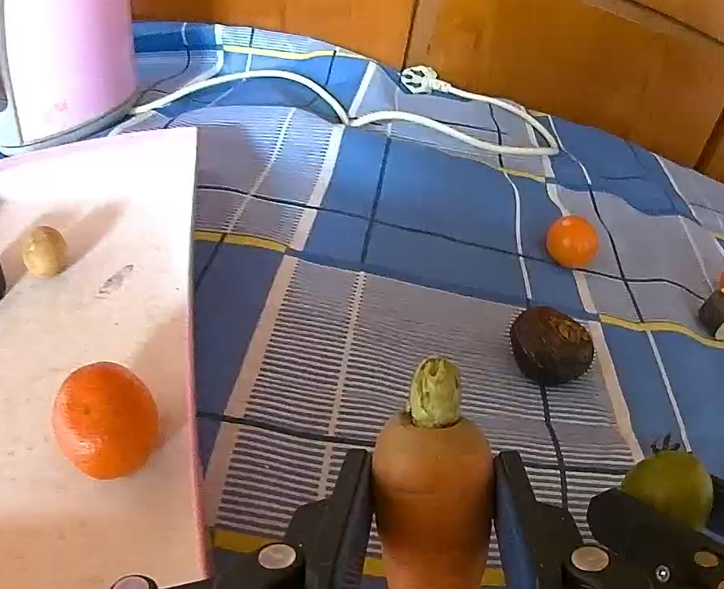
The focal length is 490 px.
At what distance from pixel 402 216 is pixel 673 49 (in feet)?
1.335

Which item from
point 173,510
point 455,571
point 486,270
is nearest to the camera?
point 455,571

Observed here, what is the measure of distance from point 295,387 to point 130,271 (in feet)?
0.361

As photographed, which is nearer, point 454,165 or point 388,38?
point 454,165

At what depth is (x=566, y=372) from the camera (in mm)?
207

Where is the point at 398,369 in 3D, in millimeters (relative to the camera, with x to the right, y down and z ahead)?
(15, 32, 210)

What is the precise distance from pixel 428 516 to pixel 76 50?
383mm

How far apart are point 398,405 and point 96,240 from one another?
0.189 meters

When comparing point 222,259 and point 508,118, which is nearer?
point 222,259

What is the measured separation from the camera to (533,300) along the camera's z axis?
262 millimetres

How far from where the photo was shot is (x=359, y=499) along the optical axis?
9.7 cm

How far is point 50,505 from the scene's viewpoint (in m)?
0.139

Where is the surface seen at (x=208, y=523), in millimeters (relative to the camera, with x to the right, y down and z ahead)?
(-54, 75, 145)

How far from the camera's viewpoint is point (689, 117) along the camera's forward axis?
0.464 meters

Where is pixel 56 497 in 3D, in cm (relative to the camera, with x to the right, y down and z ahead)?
(-11.4, 6.9, 14.1)

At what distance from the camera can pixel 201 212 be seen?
0.897ft

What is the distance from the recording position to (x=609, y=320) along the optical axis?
0.259 meters

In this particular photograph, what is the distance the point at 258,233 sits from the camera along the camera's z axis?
26.5cm

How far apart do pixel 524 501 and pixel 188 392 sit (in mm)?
130

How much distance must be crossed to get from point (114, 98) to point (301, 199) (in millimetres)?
201

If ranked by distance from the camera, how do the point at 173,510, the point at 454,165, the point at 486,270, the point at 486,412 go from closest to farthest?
the point at 173,510, the point at 486,412, the point at 486,270, the point at 454,165

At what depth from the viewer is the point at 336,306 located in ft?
0.766
